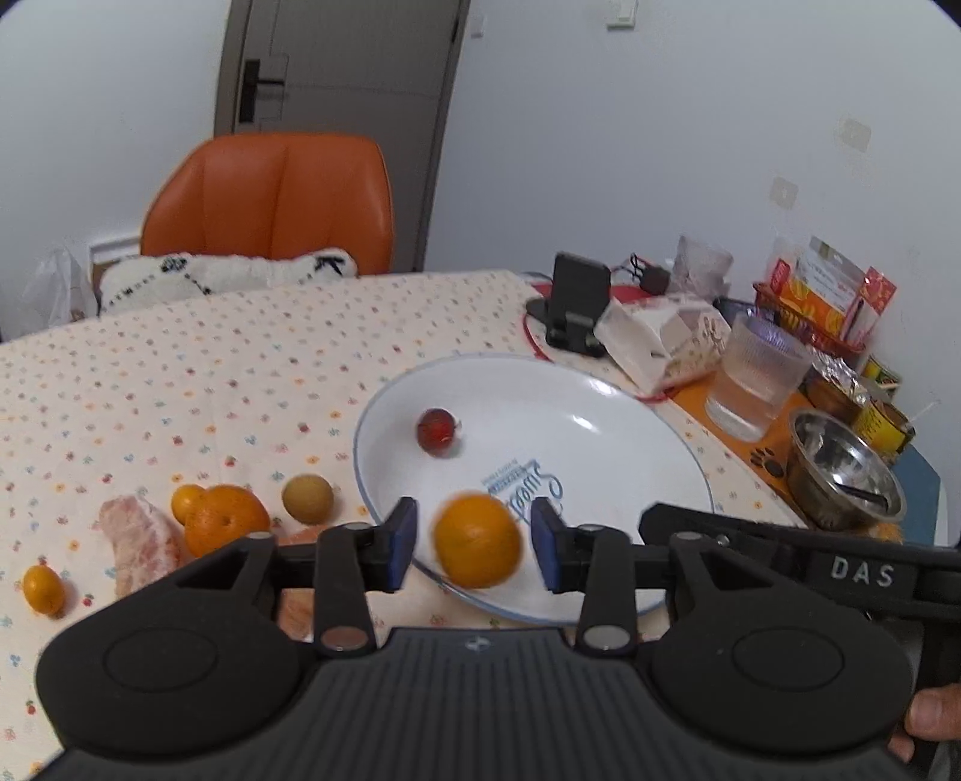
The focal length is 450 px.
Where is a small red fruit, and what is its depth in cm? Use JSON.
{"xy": [437, 428], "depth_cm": 25.9}
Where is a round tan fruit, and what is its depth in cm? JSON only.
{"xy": [308, 497], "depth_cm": 21.2}
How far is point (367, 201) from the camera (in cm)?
64.5
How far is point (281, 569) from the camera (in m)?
0.088
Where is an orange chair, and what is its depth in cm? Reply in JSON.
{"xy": [271, 199], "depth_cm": 67.5}
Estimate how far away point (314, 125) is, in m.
1.295
